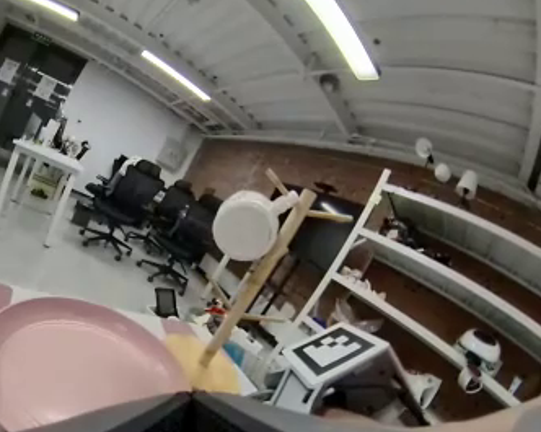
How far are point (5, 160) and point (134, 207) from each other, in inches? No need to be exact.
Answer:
121 in.
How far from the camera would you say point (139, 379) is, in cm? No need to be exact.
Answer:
24 cm.
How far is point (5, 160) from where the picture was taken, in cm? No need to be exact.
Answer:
273 cm.
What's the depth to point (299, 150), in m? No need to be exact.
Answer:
3.87 m.
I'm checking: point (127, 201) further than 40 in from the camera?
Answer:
Yes.
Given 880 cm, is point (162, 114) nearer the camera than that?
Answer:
Yes.
